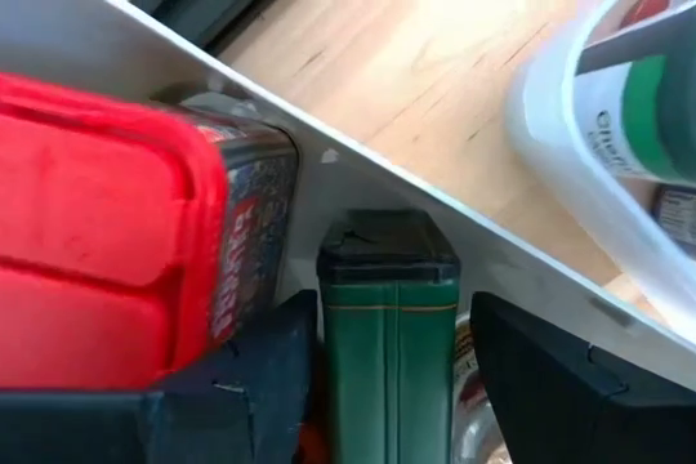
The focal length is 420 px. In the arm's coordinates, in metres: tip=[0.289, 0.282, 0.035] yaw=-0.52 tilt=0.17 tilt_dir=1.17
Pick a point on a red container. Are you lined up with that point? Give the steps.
Red container: at (83, 178)
Where the gripper would land: (393, 308)
Offset right in the image ≈ -0.045 m
Offset up in the image ≈ 0.036 m
Image right, in the arm's axes = (cos(yaw), sin(yaw)) = (cos(-0.52), sin(-0.52)) = (0.868, -0.497)
Image up, in the arm's axes = (-sin(yaw), cos(yaw)) = (0.497, 0.868)
Move = offset right × image right + offset up × image up = -0.045 × (0.868, -0.497) + 0.036 × (0.497, 0.868) = (-0.021, 0.054) m
Target = tip + move = (0.289, 0.282) + (-0.021, 0.054) = (0.268, 0.336) m
Length of the move = √((-0.021)² + 0.054²) = 0.058 m
Lined up (within 0.02 m)? 0.058 ≥ 0.02, so no
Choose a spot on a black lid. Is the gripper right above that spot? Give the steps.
Black lid: at (383, 245)
Where the gripper would land: (393, 308)
Offset right in the image ≈ -0.003 m
Offset up in the image ≈ 0.019 m
Image right, in the arm's axes = (cos(yaw), sin(yaw)) = (cos(-0.52), sin(-0.52)) = (0.868, -0.497)
Image up, in the arm's axes = (-sin(yaw), cos(yaw)) = (0.497, 0.868)
Move = offset right × image right + offset up × image up = -0.003 × (0.868, -0.497) + 0.019 × (0.497, 0.868) = (0.007, 0.018) m
Target = tip + move = (0.289, 0.282) + (0.007, 0.018) = (0.296, 0.300) m
Length of the move = √(0.007² + 0.018²) = 0.019 m
Lined up (within 0.02 m)? 0.019 < 0.02, so yes
